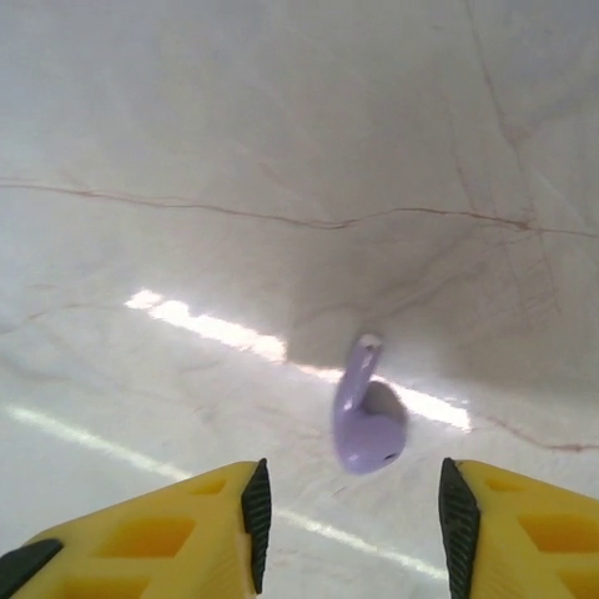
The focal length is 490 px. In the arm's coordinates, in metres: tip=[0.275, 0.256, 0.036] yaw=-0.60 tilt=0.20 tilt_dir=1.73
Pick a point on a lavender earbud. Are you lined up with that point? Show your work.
Lavender earbud: at (370, 439)
Where the gripper would land: (368, 413)
Error right in the image ≈ 0.001 m
Error up in the image ≈ -0.007 m
Image right, in the arm's axes = (cos(yaw), sin(yaw)) = (cos(-0.60), sin(-0.60)) = (0.825, -0.565)
Image up, in the arm's axes = (-sin(yaw), cos(yaw)) = (0.565, 0.825)
Move = error right × image right + error up × image up = 0.001 × (0.825, -0.565) + (-0.007) × (0.565, 0.825) = (-0.003, -0.006) m
Target = tip + move = (0.275, 0.256) + (-0.003, -0.006) = (0.272, 0.250) m
Distance to move = √((-0.003)² + (-0.006)²) = 0.007 m
Lined up (within 0.02 m)? 0.007 < 0.02, so yes
